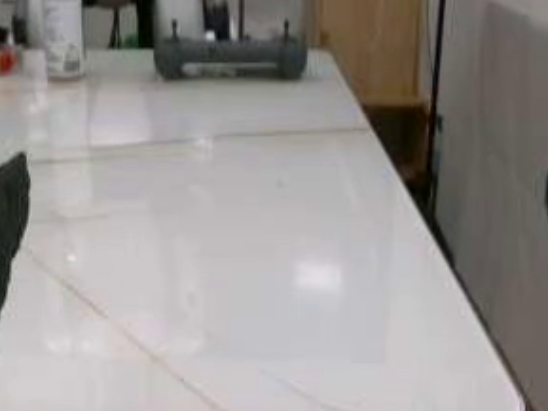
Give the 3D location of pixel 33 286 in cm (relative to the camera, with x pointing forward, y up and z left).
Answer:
(39.5, -4.0, 16.0)

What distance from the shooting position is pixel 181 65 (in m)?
0.833

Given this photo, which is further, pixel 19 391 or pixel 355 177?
pixel 355 177

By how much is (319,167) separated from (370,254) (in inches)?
5.90

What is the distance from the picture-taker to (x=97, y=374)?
0.328m

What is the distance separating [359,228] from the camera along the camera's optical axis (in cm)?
48.2

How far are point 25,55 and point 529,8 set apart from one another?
3.869ft

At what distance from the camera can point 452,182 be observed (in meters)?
2.131

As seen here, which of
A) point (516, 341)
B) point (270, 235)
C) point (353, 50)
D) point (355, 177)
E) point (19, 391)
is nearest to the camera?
point (19, 391)

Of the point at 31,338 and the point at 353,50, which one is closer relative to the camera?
the point at 31,338

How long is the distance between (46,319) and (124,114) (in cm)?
36.9

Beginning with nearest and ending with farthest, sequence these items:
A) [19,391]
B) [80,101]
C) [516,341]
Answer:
[19,391]
[80,101]
[516,341]

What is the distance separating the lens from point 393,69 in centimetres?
229.7

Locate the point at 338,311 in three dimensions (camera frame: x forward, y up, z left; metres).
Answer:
(0.385, -0.048, -0.039)

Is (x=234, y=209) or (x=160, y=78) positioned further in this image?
(x=160, y=78)

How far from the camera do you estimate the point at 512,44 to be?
63.81 inches

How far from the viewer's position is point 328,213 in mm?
501

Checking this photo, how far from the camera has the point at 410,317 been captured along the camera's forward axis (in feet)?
1.254

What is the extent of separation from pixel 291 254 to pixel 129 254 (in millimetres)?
116

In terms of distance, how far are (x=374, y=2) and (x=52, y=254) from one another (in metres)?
1.954

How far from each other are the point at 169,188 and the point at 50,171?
118 millimetres

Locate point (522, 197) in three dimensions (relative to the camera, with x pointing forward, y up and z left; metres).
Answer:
(1.584, 0.018, -0.618)

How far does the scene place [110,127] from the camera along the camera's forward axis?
2.177 ft
